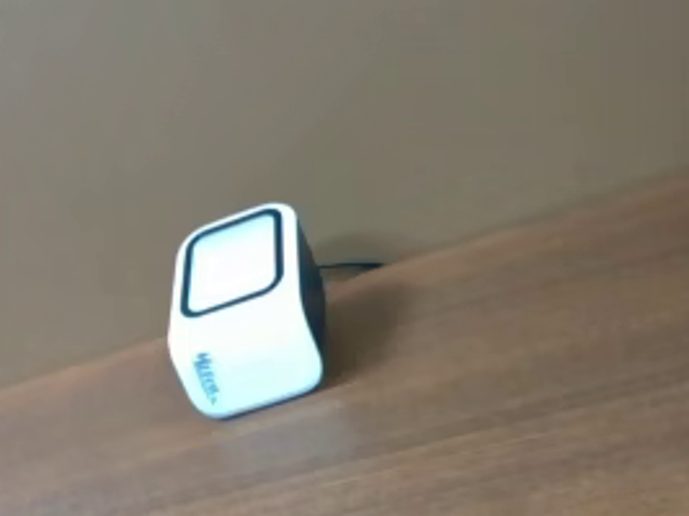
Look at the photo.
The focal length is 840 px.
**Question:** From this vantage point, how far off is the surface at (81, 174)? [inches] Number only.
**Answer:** 25.2

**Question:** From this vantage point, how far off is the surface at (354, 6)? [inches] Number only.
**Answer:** 22.3

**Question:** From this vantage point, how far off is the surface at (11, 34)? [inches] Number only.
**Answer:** 23.6

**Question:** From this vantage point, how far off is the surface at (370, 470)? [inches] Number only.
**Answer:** 16.7

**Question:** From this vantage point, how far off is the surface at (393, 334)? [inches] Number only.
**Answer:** 21.4

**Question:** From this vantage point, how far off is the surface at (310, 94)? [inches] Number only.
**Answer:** 23.5

